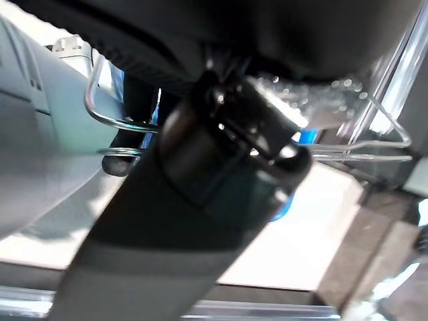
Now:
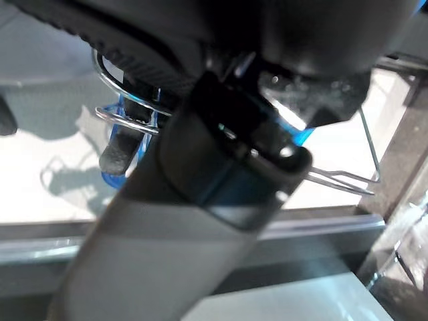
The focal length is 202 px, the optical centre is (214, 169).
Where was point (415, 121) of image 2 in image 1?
[366, 220]
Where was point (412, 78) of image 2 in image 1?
[366, 183]
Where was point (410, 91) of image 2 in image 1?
[364, 192]
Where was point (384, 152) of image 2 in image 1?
[340, 243]
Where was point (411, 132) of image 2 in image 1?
[363, 229]
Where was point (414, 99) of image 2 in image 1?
[367, 200]
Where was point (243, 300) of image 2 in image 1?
out of view
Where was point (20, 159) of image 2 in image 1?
out of view
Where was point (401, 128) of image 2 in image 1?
[355, 223]
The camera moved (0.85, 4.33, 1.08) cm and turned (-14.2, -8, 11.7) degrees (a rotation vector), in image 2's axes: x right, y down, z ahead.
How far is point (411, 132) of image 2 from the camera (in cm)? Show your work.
In image 1: (363, 229)
Lens distortion: small
Corrected for the turn = (363, 229) rotated by (14.2, 8, -11.7) degrees = (412, 145)
Parallax in y = 145 - 132 = 13 px
Pixels from centre = 145 - 169 = -24 px
Depth = (focal length · move down - pixels from centre · move ahead) / parallax = (202 · 4.33 - (-24) · 1.08) / 13 = (874.66 - (-25.92)) / 13 = 900.58 / 13 = 69.3 cm
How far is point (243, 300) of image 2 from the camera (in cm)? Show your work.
In image 1: out of view, so can't triangulate
Depth ≈ 73.6 cm
